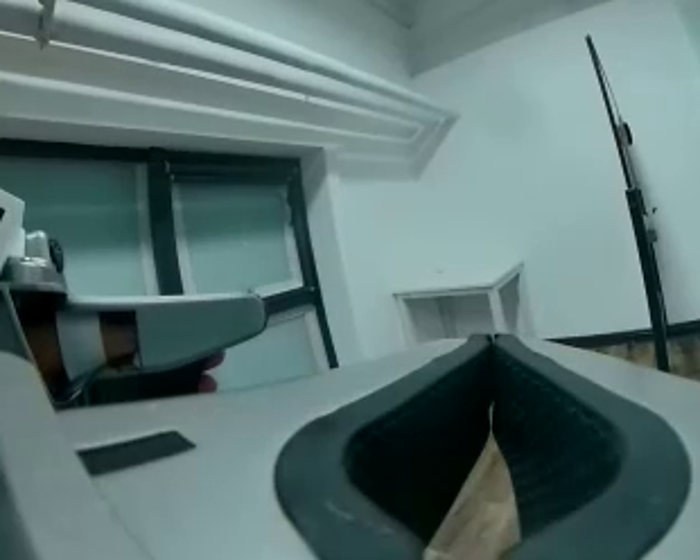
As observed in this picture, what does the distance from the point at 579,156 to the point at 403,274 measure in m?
1.601

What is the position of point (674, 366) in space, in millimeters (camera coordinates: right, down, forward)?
(1772, 679, 1472)

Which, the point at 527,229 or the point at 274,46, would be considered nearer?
the point at 274,46

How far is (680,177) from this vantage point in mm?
1394

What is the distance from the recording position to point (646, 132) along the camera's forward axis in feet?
4.806

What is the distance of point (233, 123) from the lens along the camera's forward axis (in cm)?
180.8

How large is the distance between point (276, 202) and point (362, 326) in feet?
3.188

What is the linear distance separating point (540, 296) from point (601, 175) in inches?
40.98

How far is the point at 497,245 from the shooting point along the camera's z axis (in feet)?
8.203

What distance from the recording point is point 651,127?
4.702 ft

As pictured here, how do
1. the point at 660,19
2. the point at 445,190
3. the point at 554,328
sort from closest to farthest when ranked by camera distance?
1. the point at 660,19
2. the point at 554,328
3. the point at 445,190

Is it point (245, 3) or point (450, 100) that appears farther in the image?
point (450, 100)

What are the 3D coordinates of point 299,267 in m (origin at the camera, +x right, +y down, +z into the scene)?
(-0.337, -0.078, 2.441)

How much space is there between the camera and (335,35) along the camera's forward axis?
213.0cm

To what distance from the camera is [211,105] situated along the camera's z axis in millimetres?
1692

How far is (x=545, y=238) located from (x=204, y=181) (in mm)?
2264

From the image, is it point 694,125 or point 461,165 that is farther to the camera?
point 461,165

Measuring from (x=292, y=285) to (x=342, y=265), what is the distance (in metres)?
0.405

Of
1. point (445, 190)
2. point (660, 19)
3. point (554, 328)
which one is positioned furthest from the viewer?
point (445, 190)

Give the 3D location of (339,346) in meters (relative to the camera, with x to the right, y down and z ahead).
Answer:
(-0.073, 0.437, 2.434)

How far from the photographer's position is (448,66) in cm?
241.9

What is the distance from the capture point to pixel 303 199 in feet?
7.764

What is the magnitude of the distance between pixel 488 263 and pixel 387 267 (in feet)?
2.657
